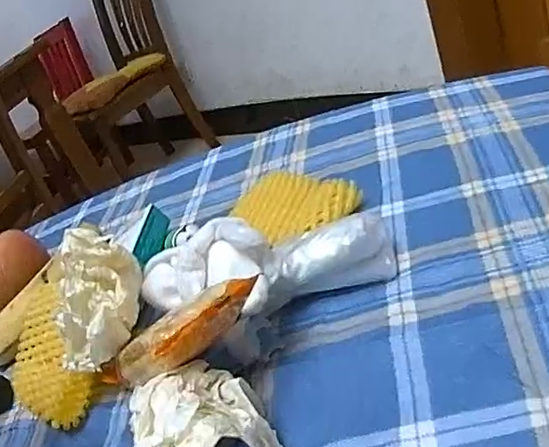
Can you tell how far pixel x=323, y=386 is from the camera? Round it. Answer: Approximately 21 centimetres
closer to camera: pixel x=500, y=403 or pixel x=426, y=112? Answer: Pixel x=500, y=403
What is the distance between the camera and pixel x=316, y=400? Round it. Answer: Approximately 21 centimetres
